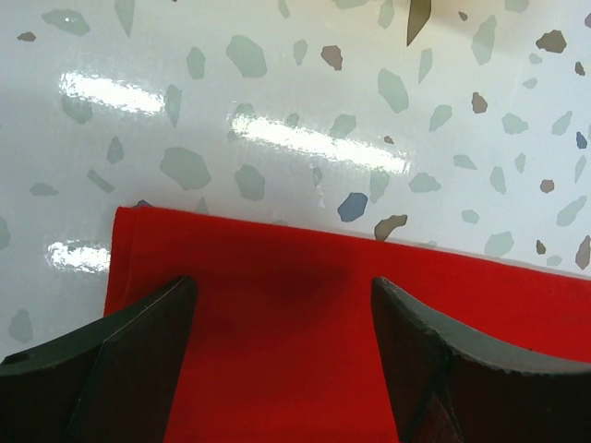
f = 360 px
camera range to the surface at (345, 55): 152mm
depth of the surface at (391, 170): 168mm
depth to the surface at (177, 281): 135mm
